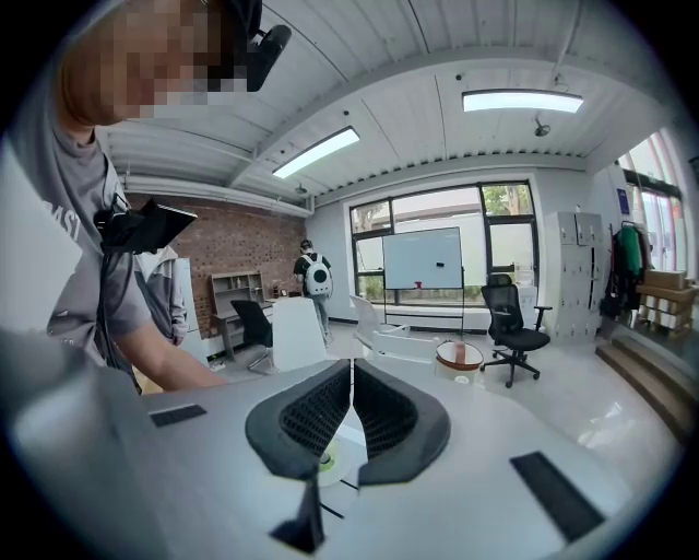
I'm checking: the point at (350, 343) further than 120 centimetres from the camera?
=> Yes.
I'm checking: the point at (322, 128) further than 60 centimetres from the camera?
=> Yes.
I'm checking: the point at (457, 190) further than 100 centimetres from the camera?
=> Yes.
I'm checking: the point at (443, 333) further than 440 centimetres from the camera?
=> No.
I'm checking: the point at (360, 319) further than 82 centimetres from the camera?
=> Yes.
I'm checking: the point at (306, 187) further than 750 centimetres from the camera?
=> No.
